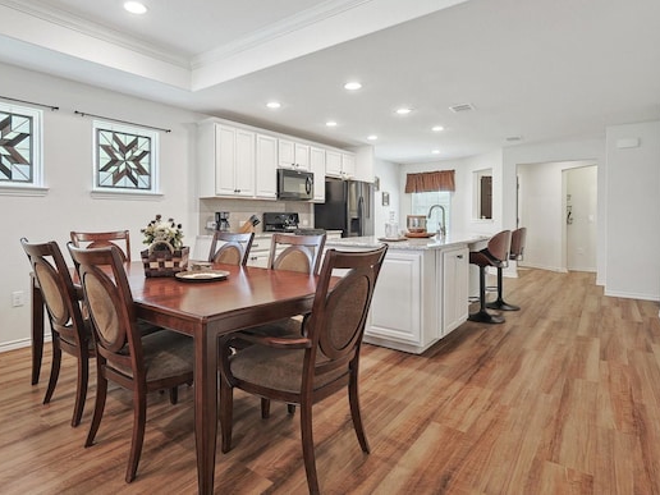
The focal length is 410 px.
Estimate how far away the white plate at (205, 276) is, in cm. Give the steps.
Edge pixels: (175, 276), (228, 276)
True span ≈ 28.9 cm
Apparent span = 228 - 175 = 53 px
Distance = focal length × true span / apparent span = 410 × 28.9 / 53 = 223.6 cm
